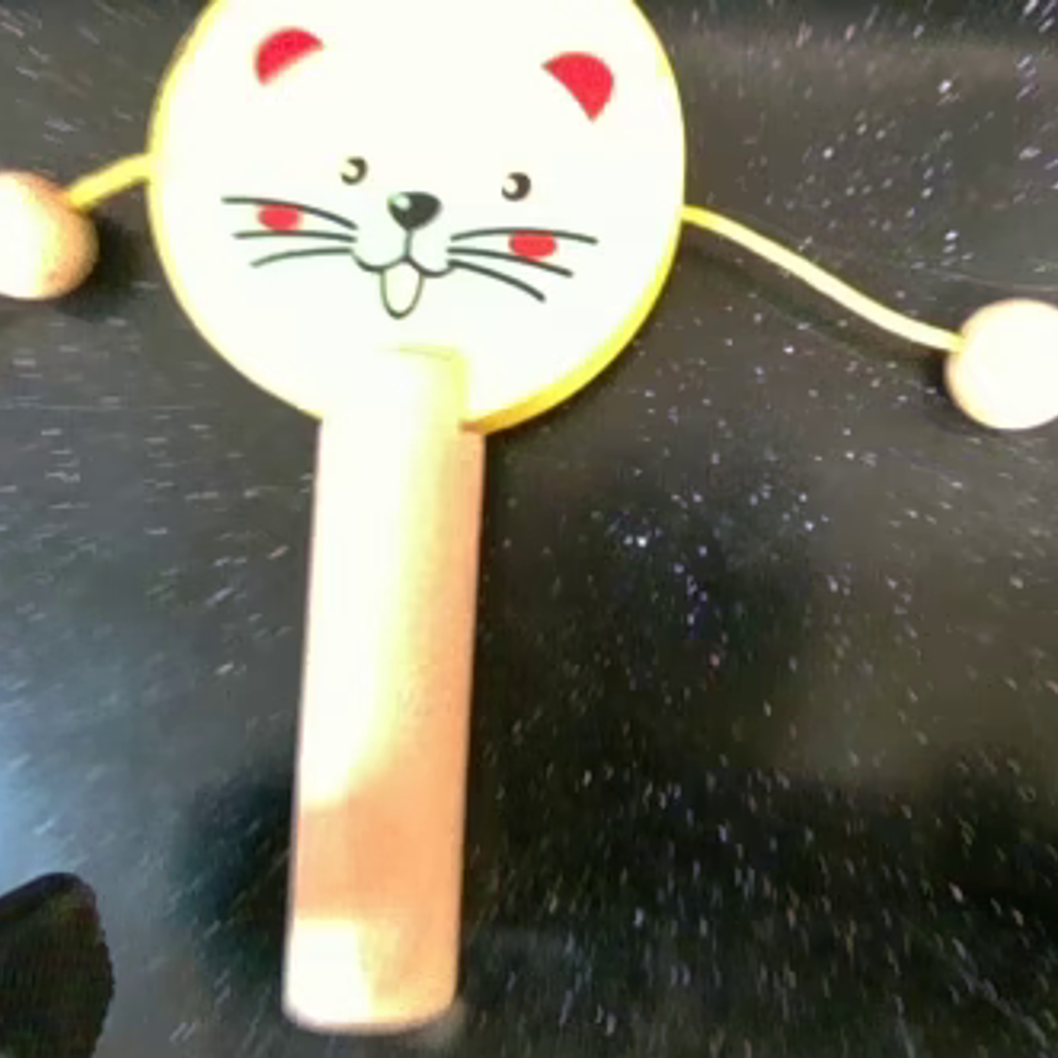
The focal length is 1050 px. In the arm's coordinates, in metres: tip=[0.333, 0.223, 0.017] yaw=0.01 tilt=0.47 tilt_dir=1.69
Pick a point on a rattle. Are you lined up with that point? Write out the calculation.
Rattle: at (365, 308)
Where the gripper would land: (608, 874)
Gap right in the image ≈ -0.025 m
Gap up in the image ≈ 0.057 m
Image right, in the arm's axes = (cos(yaw), sin(yaw)) = (cos(0.01), sin(0.01)) = (1.000, 0.010)
Image up, in the arm's axes = (-sin(yaw), cos(yaw)) = (-0.010, 1.000)
Move = gap right · image right + gap up · image up = -0.025 · (1.000, 0.010) + 0.057 · (-0.010, 1.000) = (-0.026, 0.057) m
Target = tip + move = (0.333, 0.223) + (-0.026, 0.057) = (0.307, 0.280) m
Length of the move = √((-0.026)² + 0.057²) = 0.063 m
Lined up (within 0.02 m)? 0.063 ≥ 0.02, so no
